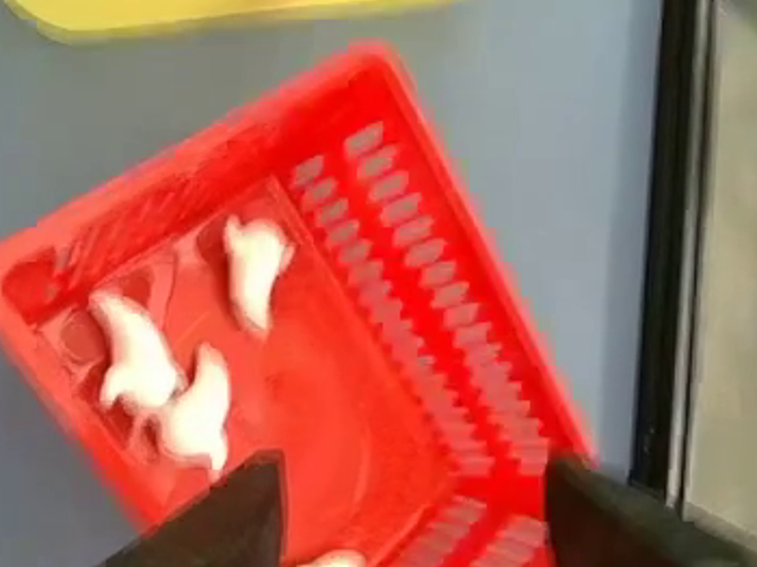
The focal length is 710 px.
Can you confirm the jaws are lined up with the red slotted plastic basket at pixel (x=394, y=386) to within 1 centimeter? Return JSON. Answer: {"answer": false}
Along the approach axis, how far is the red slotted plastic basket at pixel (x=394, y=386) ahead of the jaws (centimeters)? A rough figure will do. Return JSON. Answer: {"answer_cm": 12}
